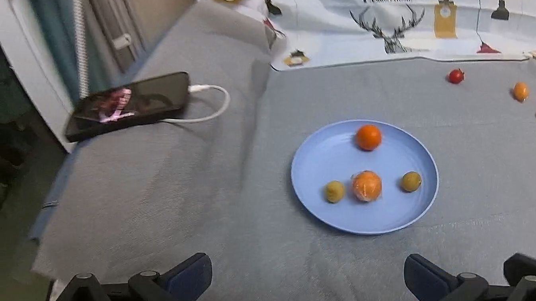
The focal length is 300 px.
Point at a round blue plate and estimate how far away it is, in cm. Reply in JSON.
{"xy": [421, 205], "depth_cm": 35.9}
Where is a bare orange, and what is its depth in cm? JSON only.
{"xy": [368, 136], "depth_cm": 41.3}
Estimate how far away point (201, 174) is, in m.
0.300
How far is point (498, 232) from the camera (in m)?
0.334
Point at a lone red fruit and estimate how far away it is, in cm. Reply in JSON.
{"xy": [456, 75], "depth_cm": 52.1}
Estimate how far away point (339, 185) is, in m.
0.374
